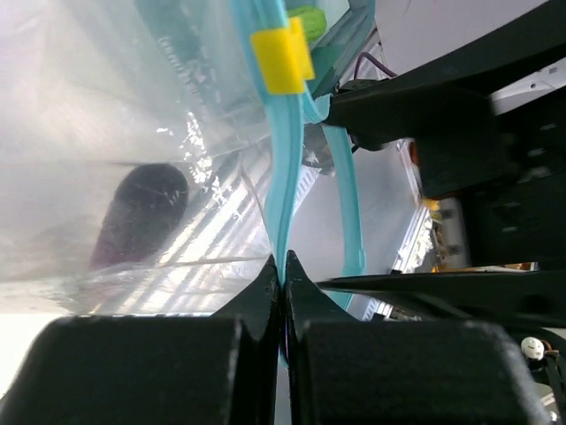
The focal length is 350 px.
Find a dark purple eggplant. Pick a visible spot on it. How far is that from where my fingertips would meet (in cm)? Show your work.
Where the fingertips would meet: at (281, 256), depth ≈ 14.9 cm
Dark purple eggplant: at (137, 217), depth ≈ 33.7 cm
Forward = object depth - fingertip depth = 33.7 - 14.9 = 18.8 cm
Right of the fingertips ≈ -14.3 cm
Down from the fingertips ≈ -1.6 cm
Distance = √(forward² + right² + down²) = √(18.8² + (-14.3)² + (-1.6)²) = 23.7 cm
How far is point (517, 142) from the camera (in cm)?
16.7
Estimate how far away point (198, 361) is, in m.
0.03
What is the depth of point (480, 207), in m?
0.18
